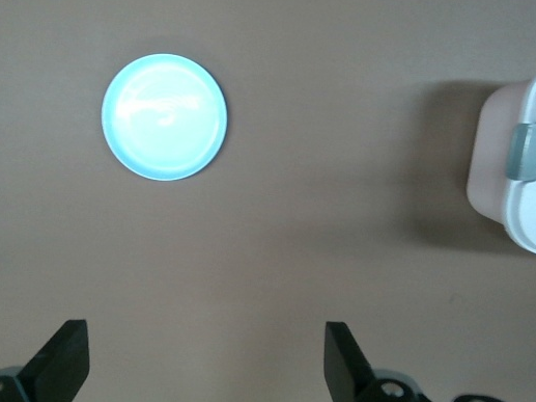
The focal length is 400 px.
Question: The light blue plate located at 164,117 less wide than 9 cm?
Answer: No

